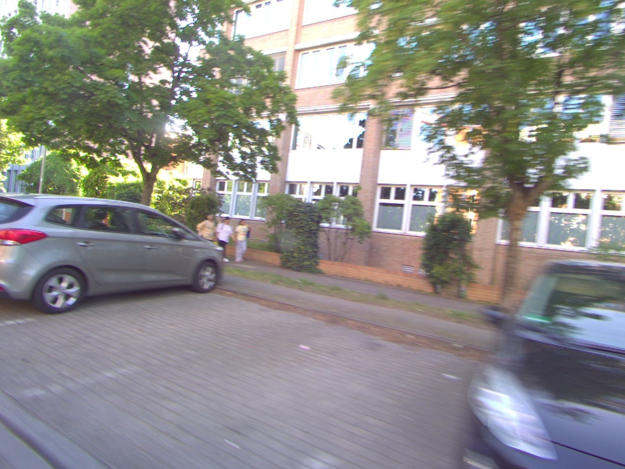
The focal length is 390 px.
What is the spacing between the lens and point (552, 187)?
7537 mm

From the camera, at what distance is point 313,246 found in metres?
13.8

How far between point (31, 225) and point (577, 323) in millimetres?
6306

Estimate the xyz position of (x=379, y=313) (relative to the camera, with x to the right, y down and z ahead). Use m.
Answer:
(1.24, 1.41, 7.06)

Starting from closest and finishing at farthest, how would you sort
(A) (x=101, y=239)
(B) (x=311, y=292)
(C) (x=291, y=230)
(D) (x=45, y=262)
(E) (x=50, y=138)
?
(D) (x=45, y=262), (A) (x=101, y=239), (B) (x=311, y=292), (C) (x=291, y=230), (E) (x=50, y=138)

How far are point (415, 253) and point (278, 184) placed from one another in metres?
8.29

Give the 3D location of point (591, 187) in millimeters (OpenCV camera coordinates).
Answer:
(10016, -1613, 13389)

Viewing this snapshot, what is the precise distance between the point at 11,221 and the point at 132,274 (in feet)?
5.70

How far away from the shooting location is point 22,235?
201 inches

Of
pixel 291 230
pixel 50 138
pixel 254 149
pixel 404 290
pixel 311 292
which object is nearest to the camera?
pixel 311 292

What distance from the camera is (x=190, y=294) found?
7695 mm

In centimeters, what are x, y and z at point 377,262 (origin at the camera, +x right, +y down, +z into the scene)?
(302, 126, 1778)

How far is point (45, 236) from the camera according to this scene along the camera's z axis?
529cm

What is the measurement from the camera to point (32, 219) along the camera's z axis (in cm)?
521

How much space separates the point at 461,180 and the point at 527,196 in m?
1.22

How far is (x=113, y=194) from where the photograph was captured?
23146 mm

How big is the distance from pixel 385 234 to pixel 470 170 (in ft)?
35.4

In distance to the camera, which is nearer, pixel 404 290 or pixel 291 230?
pixel 404 290

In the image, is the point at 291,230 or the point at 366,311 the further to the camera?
the point at 291,230

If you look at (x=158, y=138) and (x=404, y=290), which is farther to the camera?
(x=158, y=138)

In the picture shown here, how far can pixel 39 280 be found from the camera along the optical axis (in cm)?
517

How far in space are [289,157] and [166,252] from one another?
14.9 m

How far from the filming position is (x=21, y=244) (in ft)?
16.6
